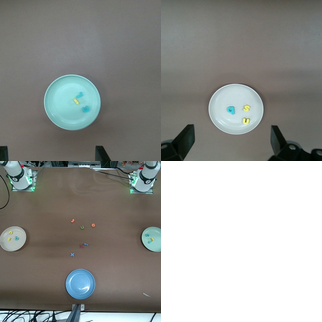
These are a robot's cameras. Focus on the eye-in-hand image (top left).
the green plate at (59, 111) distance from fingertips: 15.0 inches.
